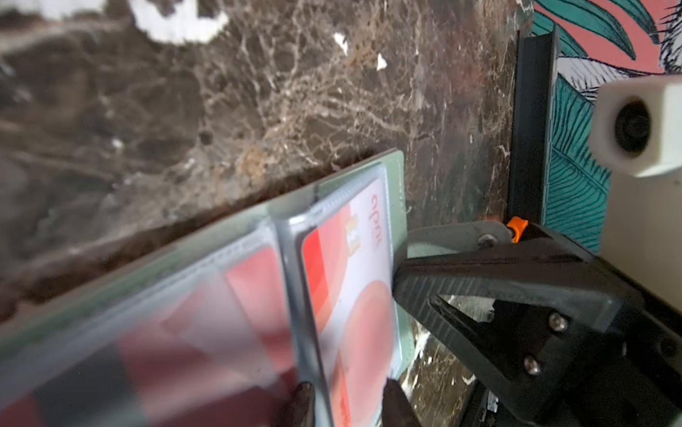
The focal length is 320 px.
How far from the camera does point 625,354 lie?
0.401 feet

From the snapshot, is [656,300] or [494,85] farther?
[494,85]

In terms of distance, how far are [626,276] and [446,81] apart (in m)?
0.132

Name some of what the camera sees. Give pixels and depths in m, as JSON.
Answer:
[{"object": "red card", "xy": [117, 384], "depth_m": 0.055}]

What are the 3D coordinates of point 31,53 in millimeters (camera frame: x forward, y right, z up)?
(50, -47, 23)

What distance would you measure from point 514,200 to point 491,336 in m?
0.304

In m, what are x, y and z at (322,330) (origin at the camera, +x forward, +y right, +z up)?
(0.097, -0.006, -0.033)

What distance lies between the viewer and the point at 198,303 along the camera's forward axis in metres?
0.066

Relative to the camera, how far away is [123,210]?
0.203ft

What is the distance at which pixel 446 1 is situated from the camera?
0.616ft

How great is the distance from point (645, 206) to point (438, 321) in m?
0.092

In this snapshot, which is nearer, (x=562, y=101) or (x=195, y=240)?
(x=195, y=240)

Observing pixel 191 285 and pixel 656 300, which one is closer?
pixel 191 285

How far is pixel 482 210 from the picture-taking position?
12.17 inches

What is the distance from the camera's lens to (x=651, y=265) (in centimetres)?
12.8

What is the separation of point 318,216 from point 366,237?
1.16 inches

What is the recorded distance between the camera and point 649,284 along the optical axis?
0.427 feet

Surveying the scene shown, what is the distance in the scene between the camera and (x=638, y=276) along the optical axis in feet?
0.440
